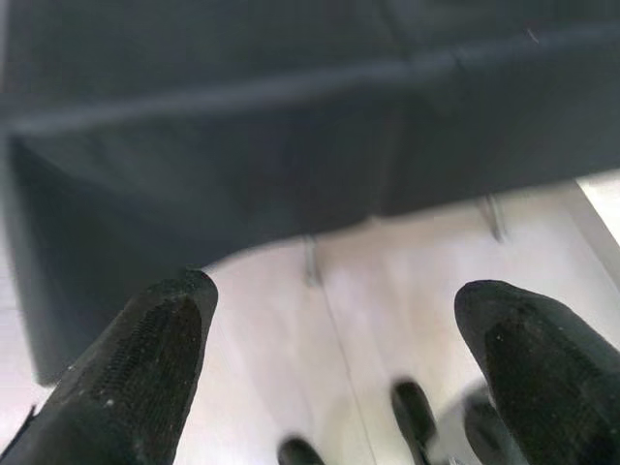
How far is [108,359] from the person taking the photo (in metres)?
0.063

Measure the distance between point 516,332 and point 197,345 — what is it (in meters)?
0.063

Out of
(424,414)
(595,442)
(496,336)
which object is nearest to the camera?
(595,442)

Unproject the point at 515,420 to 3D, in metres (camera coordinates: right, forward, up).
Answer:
(0.040, 0.077, -0.037)

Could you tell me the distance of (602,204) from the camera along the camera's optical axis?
0.837m

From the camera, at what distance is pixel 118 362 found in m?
0.062

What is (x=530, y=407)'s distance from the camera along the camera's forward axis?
72 mm

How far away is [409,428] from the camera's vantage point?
2.301ft

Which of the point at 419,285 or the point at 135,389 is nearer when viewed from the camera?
the point at 135,389

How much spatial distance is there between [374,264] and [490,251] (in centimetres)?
27.1

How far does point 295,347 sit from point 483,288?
2.387 ft

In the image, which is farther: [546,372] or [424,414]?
[424,414]

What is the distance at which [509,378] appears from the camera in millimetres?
78

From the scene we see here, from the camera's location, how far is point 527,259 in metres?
0.886

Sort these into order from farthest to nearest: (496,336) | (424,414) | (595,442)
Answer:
(424,414)
(496,336)
(595,442)

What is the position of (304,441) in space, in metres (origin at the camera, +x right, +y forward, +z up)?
(-0.010, 0.710, -0.374)

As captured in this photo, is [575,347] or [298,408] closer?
[575,347]

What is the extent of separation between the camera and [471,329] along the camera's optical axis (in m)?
0.092

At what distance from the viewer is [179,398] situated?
69 mm

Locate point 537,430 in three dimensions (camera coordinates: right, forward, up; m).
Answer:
(0.040, 0.070, -0.035)

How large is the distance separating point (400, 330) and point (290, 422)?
0.915 feet

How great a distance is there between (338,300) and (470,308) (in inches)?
29.33

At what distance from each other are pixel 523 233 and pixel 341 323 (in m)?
0.483
